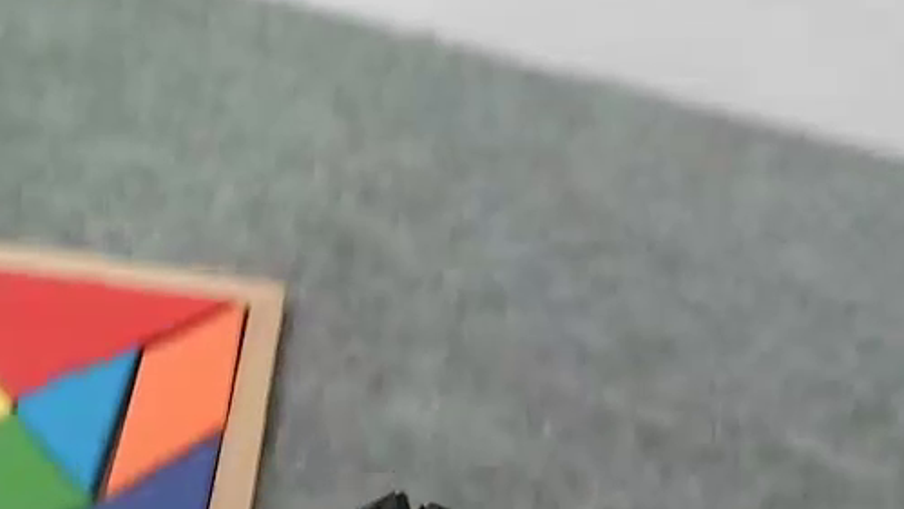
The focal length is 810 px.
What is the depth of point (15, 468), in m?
0.190
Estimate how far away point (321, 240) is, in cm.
27.4
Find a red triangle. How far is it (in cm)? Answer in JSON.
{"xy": [31, 328], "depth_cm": 21.6}
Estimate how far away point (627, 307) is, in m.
0.288
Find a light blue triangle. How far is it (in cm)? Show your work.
Location: (73, 415)
Edge pixels: (29, 394), (117, 422)
Size in the image = √((117 − 29)² + (422 − 394)²) = 92 px
Real size ≈ 2.3 cm
Depth = focal length × real size / size in the image = 810 × 2.3 / 92 = 20.2 cm
